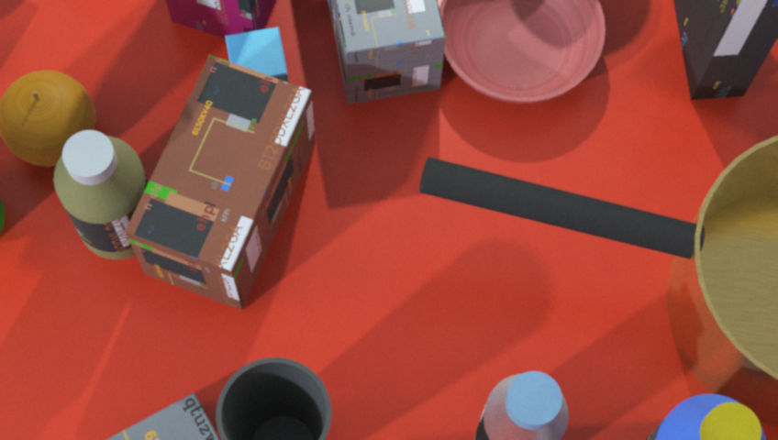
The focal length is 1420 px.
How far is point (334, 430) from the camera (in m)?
0.897
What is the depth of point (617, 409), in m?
0.905
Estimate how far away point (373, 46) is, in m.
0.905
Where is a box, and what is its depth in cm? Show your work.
Location: (224, 181)
Edge pixels: (177, 285), (268, 76)
Size in pixels = sqrt((268 - 177)^2 + (285 - 76)^2) = 228 px
Real size: about 14.8 cm
Distance = focal length * real size / size in pixels = 1420 * 14.8 / 228 = 92.2 cm
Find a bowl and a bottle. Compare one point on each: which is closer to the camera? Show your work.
Bowl: at (523, 45), depth: about 99.0 cm
Bottle: at (100, 190), depth: about 84.7 cm
Comparison: 84.7 < 99.0
Closer: bottle
